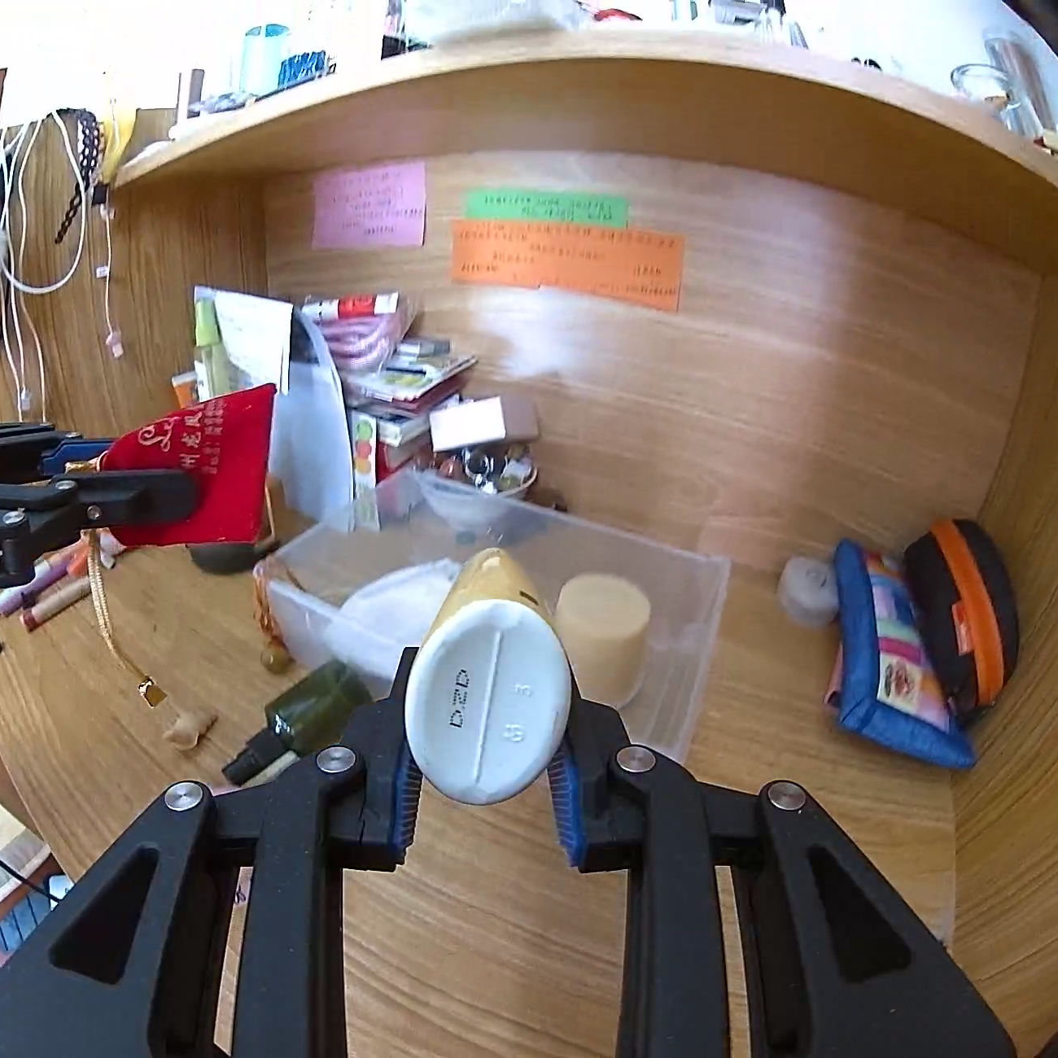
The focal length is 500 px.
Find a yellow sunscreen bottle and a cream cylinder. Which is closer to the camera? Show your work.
Yellow sunscreen bottle: pixel (487, 701), depth ≈ 8.0 cm
Cream cylinder: pixel (605, 636), depth ≈ 25.7 cm
Compare the depths: 8.0 < 25.7
Answer: yellow sunscreen bottle
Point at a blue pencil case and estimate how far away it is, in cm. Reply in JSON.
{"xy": [886, 660], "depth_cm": 23.7}
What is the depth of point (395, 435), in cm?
41.4
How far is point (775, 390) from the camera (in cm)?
34.4
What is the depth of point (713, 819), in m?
0.064
